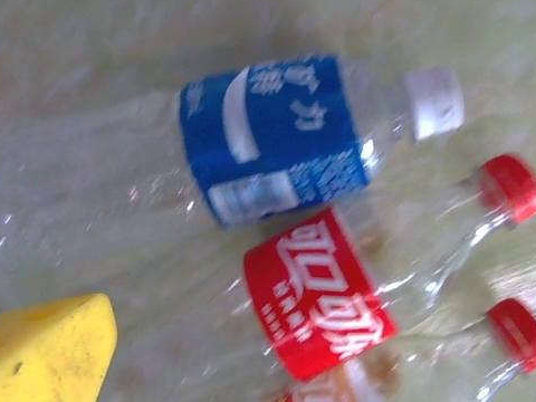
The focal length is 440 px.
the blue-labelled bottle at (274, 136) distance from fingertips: 8.4 cm
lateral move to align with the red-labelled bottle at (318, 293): left 0.4 cm
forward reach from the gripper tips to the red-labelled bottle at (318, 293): 5.2 cm
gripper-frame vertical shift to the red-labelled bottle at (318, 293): down 5.6 cm
